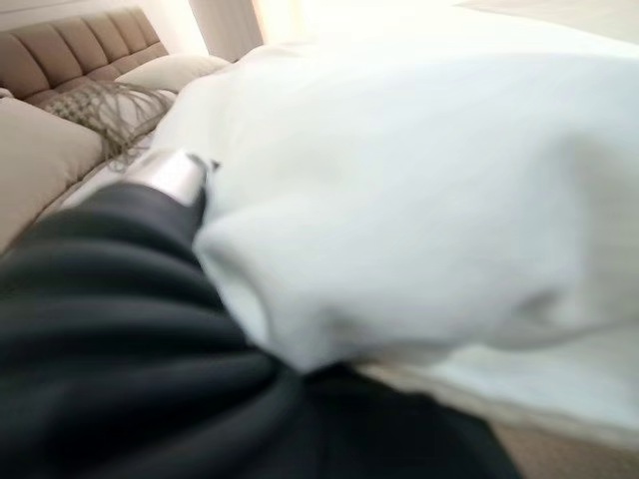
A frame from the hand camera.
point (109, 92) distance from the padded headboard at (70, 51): 16.6 inches
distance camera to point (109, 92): 35.4 inches
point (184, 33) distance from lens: 78.3 inches
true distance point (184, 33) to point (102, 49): 38.1 inches
